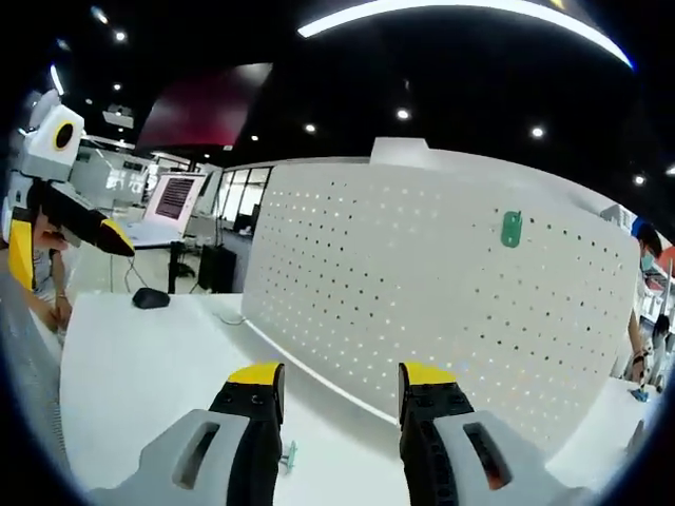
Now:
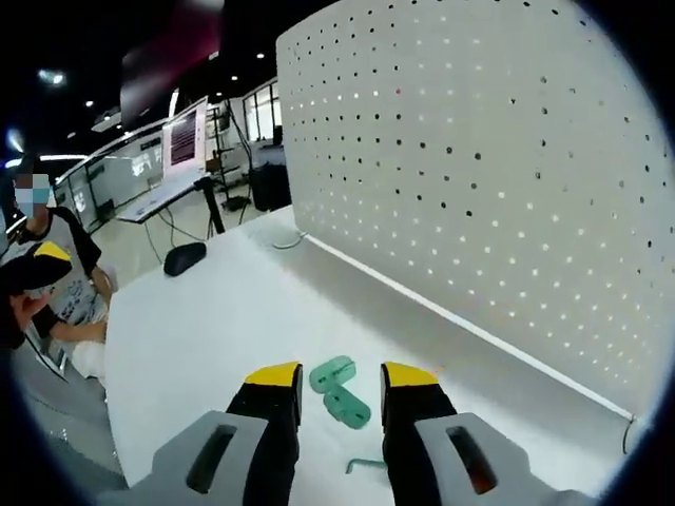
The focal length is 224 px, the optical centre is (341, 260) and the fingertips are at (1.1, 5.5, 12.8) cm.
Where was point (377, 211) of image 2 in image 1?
[309, 321]
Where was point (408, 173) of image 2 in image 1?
[340, 304]
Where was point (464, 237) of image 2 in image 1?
[377, 352]
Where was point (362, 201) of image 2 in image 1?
[300, 312]
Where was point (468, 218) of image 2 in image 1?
[382, 341]
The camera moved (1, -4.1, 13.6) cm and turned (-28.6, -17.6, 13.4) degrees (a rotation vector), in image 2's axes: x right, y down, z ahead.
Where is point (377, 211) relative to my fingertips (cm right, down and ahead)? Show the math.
Same point in image 1: (309, 321)
Lens distortion: too large to triangulate
Depth ≈ 24.9 cm
Right of the camera ≈ 4.1 cm
Down from the camera ≈ -5.7 cm
From the fingertips = (right, down, depth) - fingertips = (4.1, -5.7, 24.9) - (1.1, 5.5, 12.8) = (3.0, -11.2, 12.1) cm
Would closing now pinch that exact spot? no
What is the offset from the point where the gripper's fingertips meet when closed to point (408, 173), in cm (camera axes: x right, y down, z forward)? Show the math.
Same point in image 1: (340, 304)
Lens distortion: too large to triangulate
Depth ≈ 19.5 cm
Right of the camera ≈ 6.5 cm
Down from the camera ≈ -8.4 cm
From the fingertips = (right, down, depth) - fingertips = (6.5, -8.4, 19.5) - (1.1, 5.5, 12.8) = (5.4, -13.9, 6.7) cm
Would closing now pinch that exact spot? no
